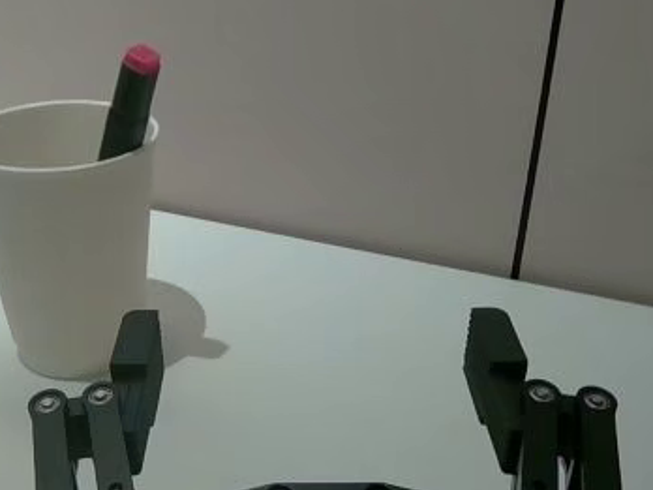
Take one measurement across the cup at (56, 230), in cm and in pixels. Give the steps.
Real size ≈ 12.9 cm
Edge pixels: (56, 102), (56, 376)
Size in pixels = 376 - 102 = 274 px
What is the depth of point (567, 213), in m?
0.411
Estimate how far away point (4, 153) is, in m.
0.344
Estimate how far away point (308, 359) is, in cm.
36.2
